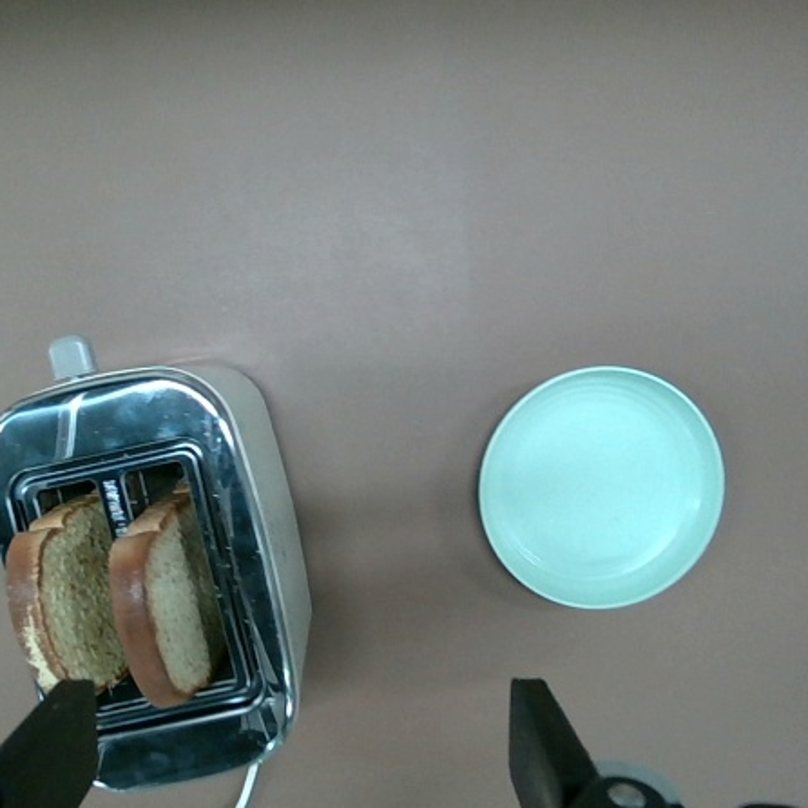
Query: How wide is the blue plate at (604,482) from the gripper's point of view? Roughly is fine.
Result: ~20 cm
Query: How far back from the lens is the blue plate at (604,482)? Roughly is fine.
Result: ~58 cm
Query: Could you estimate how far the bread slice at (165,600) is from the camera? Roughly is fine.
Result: ~38 cm
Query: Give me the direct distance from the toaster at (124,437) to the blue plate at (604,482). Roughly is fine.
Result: ~39 cm
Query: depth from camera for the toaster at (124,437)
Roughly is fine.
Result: ~40 cm
